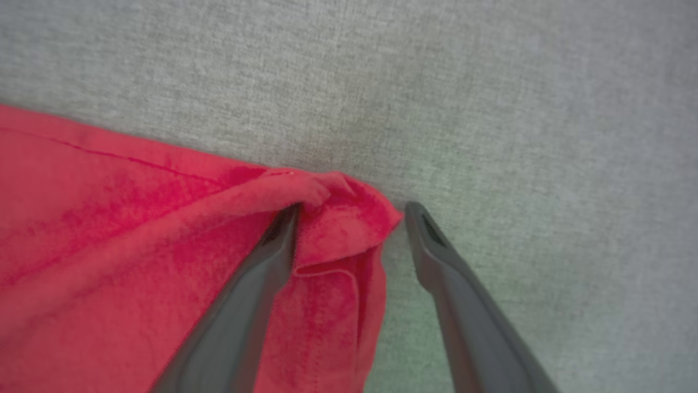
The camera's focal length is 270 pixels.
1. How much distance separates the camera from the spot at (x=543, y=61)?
around 10 cm
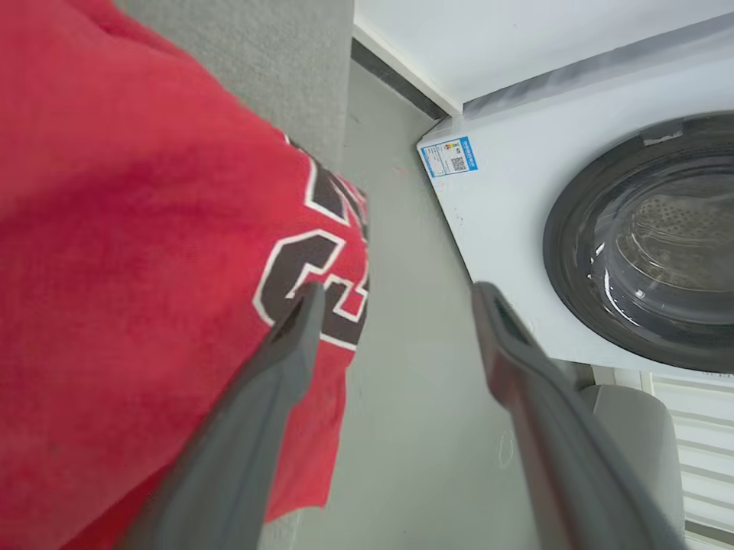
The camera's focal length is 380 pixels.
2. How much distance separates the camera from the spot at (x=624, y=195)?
around 58 cm
